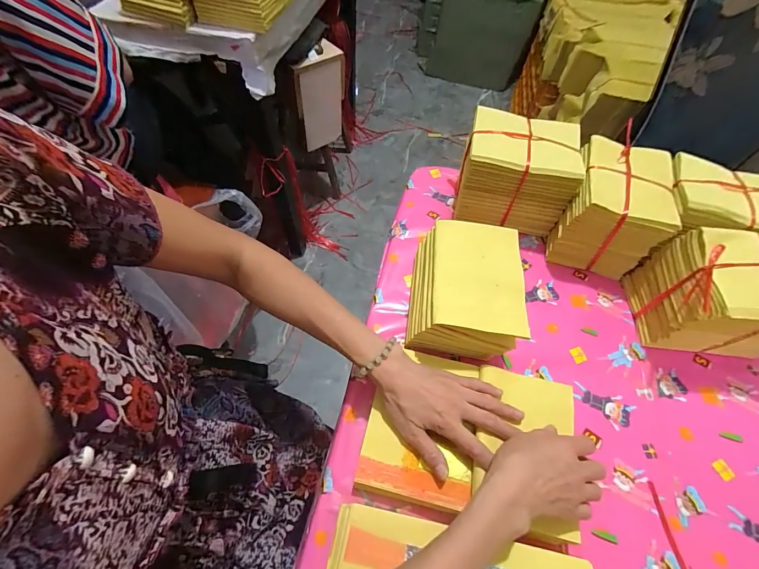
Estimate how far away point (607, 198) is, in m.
0.481
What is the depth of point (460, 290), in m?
0.419
